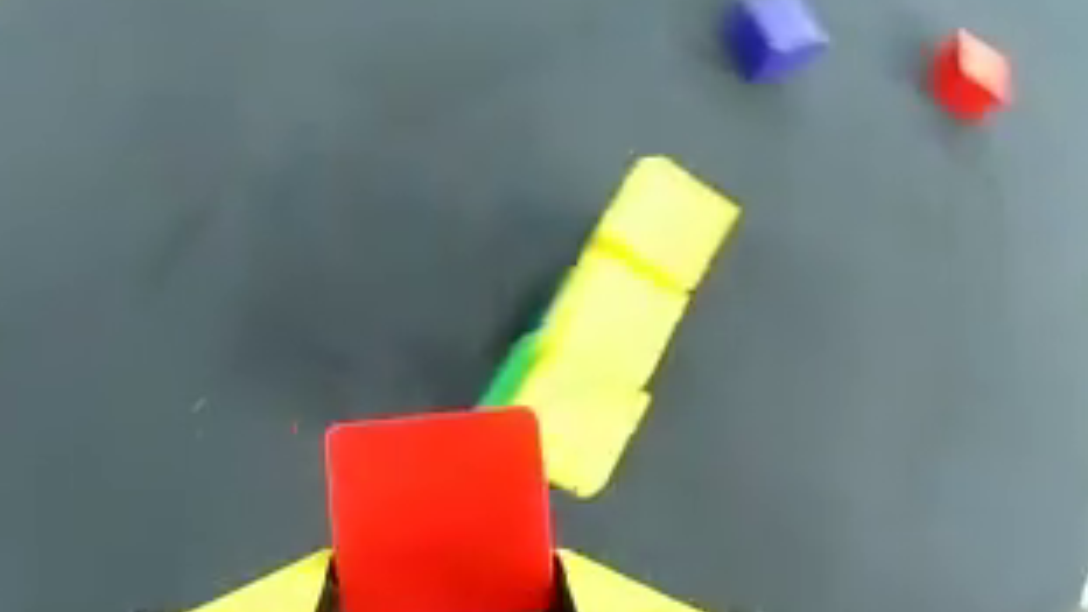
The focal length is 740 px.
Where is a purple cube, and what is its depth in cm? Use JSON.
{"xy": [771, 29], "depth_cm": 28.6}
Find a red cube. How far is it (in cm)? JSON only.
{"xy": [435, 494], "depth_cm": 10.3}
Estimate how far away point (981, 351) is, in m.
0.287
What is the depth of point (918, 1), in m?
0.329
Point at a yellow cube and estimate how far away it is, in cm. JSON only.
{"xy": [669, 222], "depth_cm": 20.5}
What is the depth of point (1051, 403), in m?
0.281
